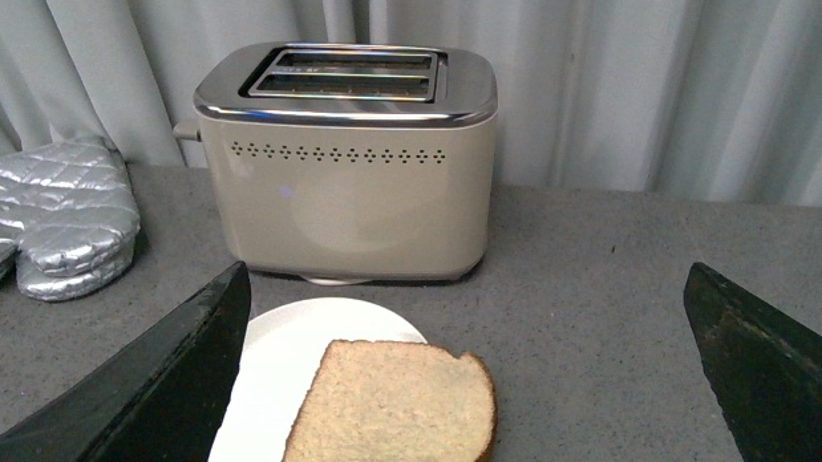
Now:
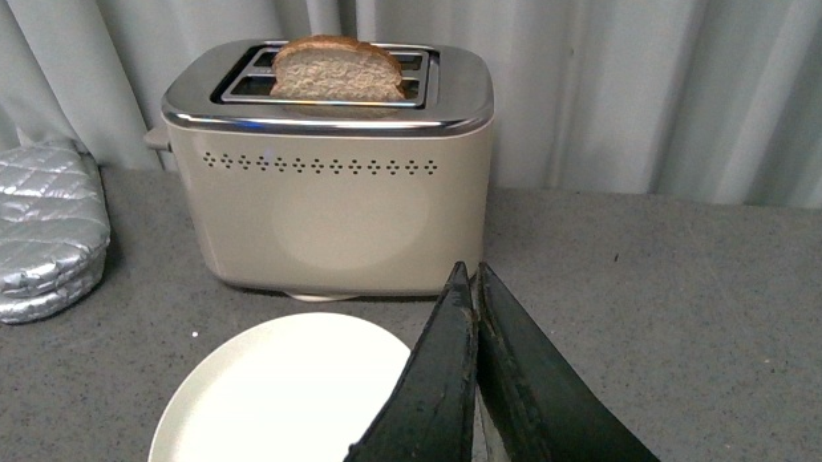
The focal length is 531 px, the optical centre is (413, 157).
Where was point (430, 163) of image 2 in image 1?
[439, 153]
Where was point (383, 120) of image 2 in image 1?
[395, 112]
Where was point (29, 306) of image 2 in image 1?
[68, 284]
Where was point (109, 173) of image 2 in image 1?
[136, 168]
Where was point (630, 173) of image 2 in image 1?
[628, 171]
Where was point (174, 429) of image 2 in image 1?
hidden
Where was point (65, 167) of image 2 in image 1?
[96, 162]
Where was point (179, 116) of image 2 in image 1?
[210, 108]
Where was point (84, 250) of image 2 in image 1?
[117, 234]
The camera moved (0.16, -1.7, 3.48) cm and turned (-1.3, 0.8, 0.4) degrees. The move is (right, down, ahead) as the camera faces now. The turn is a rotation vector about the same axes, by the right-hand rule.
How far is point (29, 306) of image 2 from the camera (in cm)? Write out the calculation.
In image 1: (68, 284)
Lens distortion: small
With the camera's turn undone = (68, 284) rotated by (1.3, -0.8, -0.4) degrees = (60, 275)
Disparity in x = 60 - 29 = 31 px
Pixels from centre = 60 - 413 = -353 px
Depth = (focal length * move right - pixels from centre * move ahead) / disparity = (531 * 0.16 - (-353) * 3.48) / 31 = (84.96 - (-1228.44)) / 31 = 1313.4 / 31 = 42.4 cm
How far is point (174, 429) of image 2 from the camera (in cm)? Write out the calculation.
In image 1: hidden, so can't triangulate
Depth by eye ~ 35.5 cm
